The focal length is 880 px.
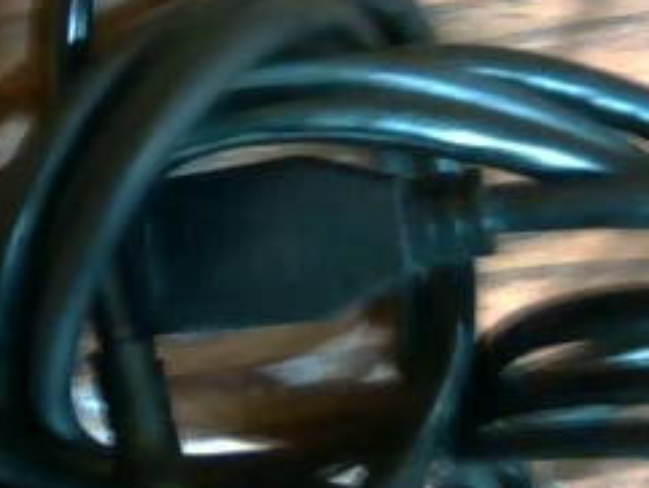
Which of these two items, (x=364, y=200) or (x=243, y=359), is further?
(x=243, y=359)

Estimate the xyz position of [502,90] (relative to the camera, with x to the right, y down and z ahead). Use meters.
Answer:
(0.015, -0.014, 0.084)

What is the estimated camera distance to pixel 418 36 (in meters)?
0.097

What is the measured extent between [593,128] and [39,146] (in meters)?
0.050

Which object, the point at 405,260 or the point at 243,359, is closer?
the point at 405,260

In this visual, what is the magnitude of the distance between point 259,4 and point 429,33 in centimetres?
2.7

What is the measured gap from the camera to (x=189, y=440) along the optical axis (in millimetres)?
118

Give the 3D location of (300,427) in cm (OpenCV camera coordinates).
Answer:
(-0.4, 2.5, 12.5)

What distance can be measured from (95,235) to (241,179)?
0.015 metres

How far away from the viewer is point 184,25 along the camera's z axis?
0.255ft

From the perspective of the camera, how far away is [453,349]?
4.25 inches

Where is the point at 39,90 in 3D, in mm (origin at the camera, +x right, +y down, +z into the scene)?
(-30, -16, 88)

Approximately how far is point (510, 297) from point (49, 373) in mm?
73

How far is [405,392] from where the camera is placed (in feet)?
0.357

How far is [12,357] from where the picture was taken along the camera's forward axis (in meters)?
0.076

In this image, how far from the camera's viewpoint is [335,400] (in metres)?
0.125

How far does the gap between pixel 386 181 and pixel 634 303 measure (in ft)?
0.123

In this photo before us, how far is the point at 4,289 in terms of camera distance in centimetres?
7.5

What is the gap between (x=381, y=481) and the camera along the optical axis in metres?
0.105

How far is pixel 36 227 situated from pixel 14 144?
0.77 inches
